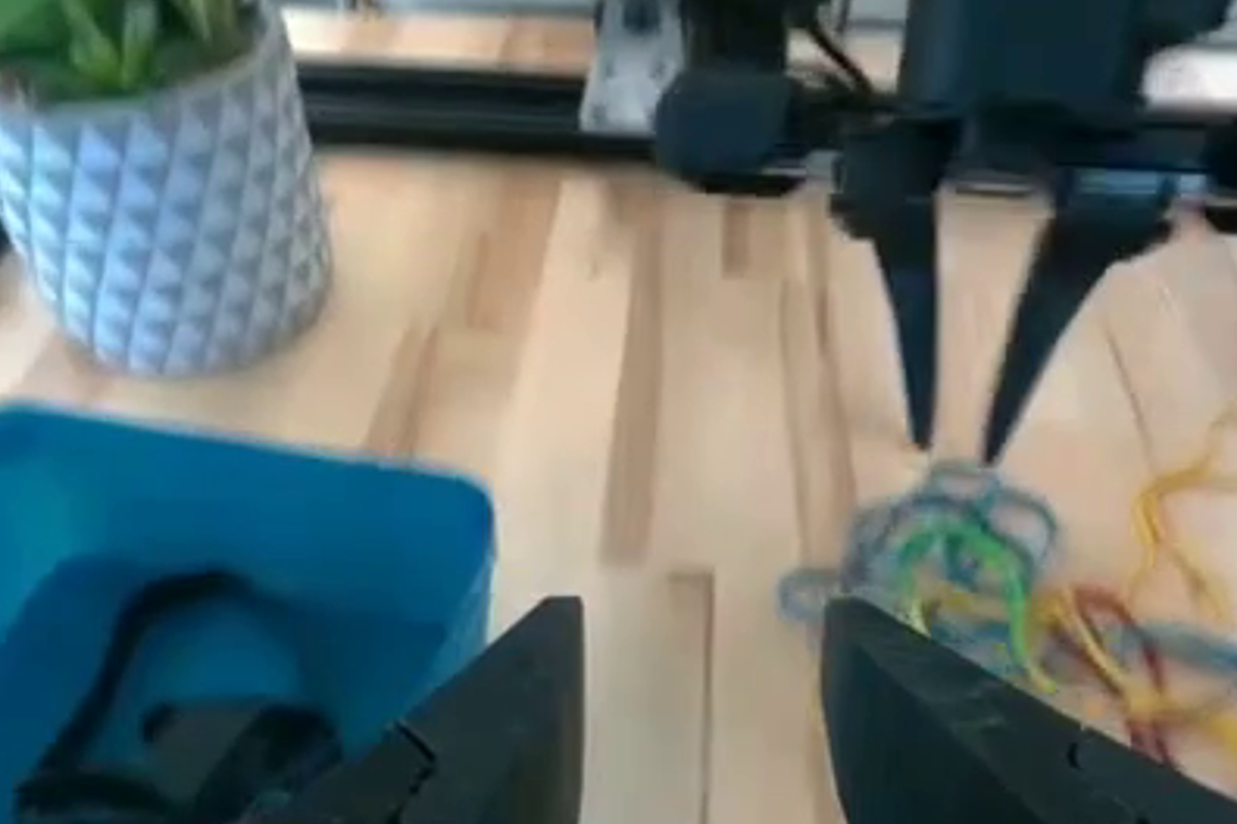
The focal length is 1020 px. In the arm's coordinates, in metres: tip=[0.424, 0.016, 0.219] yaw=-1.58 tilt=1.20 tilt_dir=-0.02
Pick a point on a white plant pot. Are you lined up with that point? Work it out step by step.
White plant pot: at (151, 188)
Going straight down, the gripper lands: below the image
Offset right in the image ~ -0.184 m
Offset up in the image ~ 0.281 m
Image right, in the arm's axes = (cos(yaw), sin(yaw)) = (cos(-1.58), sin(-1.58)) = (-0.009, -1.000)
Image up, in the arm's axes = (-sin(yaw), cos(yaw)) = (1.000, -0.009)
Move = offset right * image right + offset up * image up = -0.184 * (-0.009, -1.000) + 0.281 * (1.000, -0.009) = (0.283, 0.181) m
Goal = tip + move = (0.424, 0.016) + (0.283, 0.181) = (0.707, 0.197) m
Length of the move = sqrt(0.283**2 + 0.181**2) = 0.336 m
Lined up (within 0.02 m)? 0.336 >= 0.02, so no
